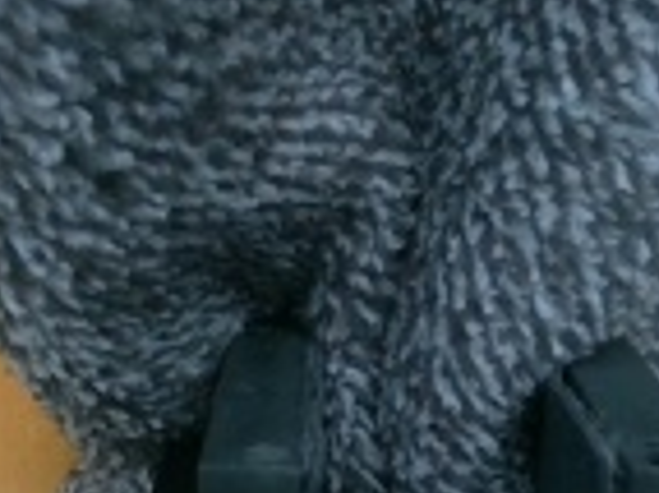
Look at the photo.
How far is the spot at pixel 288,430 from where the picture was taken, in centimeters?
I'd say 7.2 centimeters.
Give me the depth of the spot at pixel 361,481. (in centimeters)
About 8.5 centimeters from the camera.
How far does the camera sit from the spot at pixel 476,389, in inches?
It's 3.2 inches away.
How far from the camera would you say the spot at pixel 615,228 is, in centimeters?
Roughly 7.9 centimeters from the viewpoint.
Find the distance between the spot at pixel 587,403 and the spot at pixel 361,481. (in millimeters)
21 millimeters
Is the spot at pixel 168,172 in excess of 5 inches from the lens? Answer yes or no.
No
